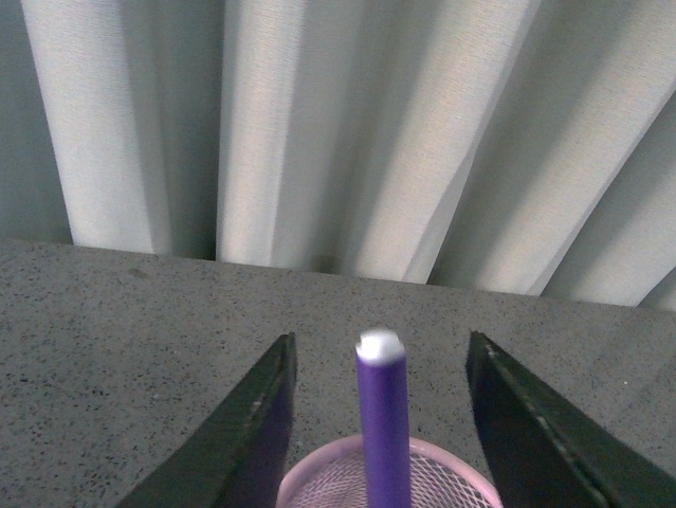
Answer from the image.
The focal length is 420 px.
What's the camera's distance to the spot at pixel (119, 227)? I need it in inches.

The distance between the lens and the spot at pixel (119, 227) is 13.3 in.

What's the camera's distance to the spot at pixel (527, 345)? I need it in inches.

The distance between the lens and the spot at pixel (527, 345) is 14.3 in.

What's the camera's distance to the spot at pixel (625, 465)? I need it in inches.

The distance between the lens and the spot at pixel (625, 465) is 2.4 in.

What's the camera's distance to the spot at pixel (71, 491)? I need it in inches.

The distance between the lens and the spot at pixel (71, 491) is 7.7 in.

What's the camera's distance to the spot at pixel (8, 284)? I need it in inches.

The distance between the lens and the spot at pixel (8, 284) is 11.6 in.

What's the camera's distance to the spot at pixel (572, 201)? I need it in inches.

The distance between the lens and the spot at pixel (572, 201) is 13.9 in.

